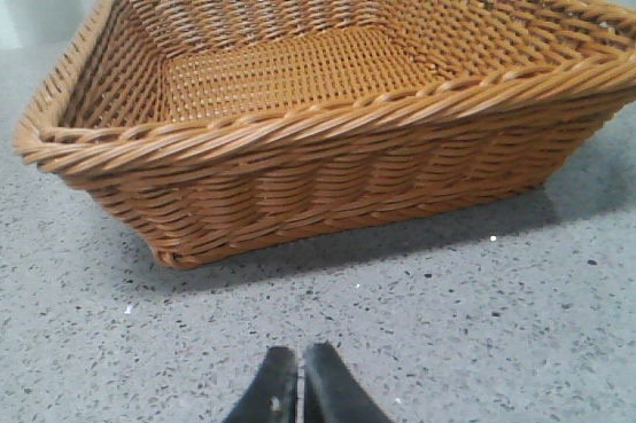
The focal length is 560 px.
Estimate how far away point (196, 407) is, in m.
0.174
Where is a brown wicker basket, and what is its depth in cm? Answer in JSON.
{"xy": [330, 172], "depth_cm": 20.3}
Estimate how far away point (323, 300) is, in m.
0.208
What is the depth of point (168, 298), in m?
0.218
